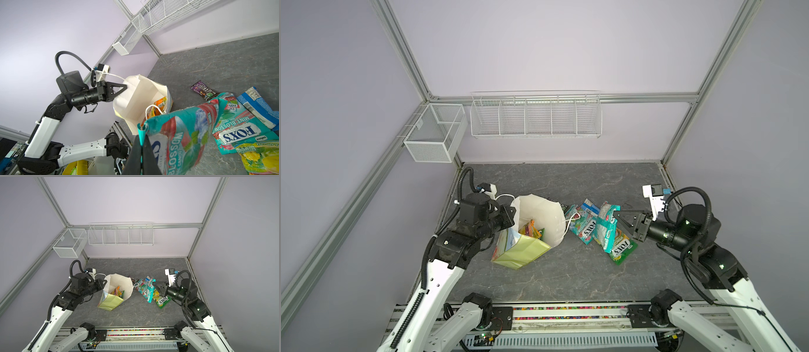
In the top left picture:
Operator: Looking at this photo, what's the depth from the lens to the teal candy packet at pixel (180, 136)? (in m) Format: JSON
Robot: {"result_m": 0.097}
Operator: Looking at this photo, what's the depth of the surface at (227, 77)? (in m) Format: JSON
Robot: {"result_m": 0.420}
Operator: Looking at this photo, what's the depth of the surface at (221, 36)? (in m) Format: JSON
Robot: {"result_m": 0.531}
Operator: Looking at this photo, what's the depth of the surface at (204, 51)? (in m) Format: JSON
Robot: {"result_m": 0.588}
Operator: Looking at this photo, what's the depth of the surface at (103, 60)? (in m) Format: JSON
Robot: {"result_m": 0.716}
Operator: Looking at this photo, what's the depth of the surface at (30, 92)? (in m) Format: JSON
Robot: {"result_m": 0.564}
